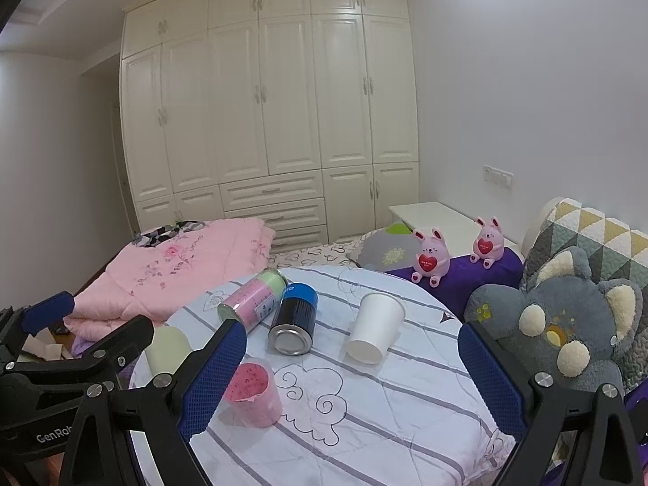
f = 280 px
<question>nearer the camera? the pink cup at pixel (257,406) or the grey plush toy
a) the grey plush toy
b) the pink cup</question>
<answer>b</answer>
